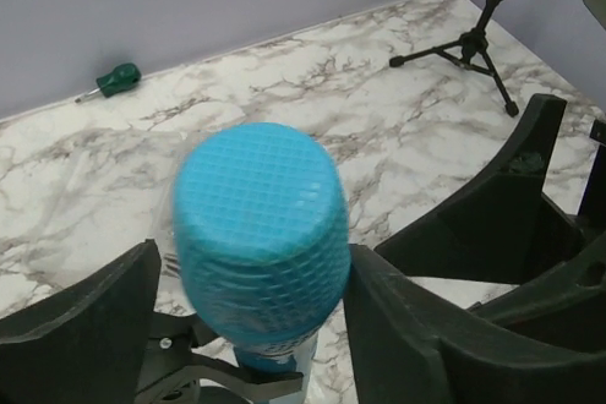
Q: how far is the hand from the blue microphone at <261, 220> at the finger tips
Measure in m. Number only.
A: 0.055
